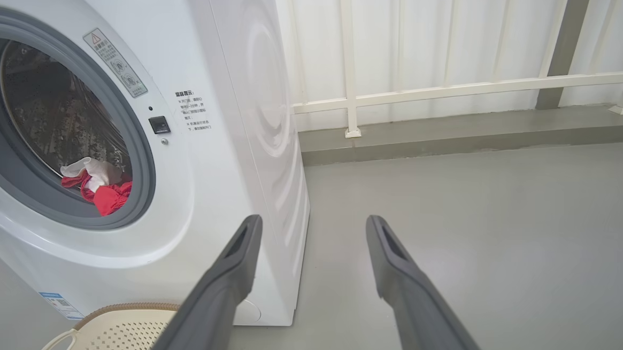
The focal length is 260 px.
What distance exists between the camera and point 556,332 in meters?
0.456

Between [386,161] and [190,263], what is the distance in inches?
36.87

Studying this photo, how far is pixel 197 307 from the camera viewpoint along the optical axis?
0.063m

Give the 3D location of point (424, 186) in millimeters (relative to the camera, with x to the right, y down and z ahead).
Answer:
(410, 44, 960)

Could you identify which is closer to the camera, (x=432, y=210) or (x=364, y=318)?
(x=364, y=318)

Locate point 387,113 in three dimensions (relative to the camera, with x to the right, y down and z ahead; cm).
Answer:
(37.3, -29.8, 133.1)

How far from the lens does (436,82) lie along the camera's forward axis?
1207 millimetres

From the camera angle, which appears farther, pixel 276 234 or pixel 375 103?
pixel 375 103

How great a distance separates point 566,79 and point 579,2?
10.81 inches

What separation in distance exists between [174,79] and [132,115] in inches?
3.85

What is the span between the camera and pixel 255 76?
0.440m

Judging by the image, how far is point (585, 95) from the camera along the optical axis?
1155 millimetres

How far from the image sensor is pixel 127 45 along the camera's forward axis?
0.957 ft

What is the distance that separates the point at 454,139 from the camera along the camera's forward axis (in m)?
1.115

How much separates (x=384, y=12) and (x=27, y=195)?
1.240 meters

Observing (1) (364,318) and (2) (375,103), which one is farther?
(2) (375,103)

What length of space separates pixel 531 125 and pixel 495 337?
0.978m

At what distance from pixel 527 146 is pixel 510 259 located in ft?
2.244

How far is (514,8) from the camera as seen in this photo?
41.62 inches

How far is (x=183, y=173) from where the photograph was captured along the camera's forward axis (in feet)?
1.218

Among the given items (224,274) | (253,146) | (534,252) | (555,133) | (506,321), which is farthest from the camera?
(555,133)

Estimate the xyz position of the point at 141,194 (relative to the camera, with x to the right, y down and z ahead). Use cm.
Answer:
(-26.4, 3.1, 39.9)

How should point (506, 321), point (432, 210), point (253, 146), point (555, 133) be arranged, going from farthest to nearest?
point (555, 133) > point (432, 210) > point (506, 321) > point (253, 146)
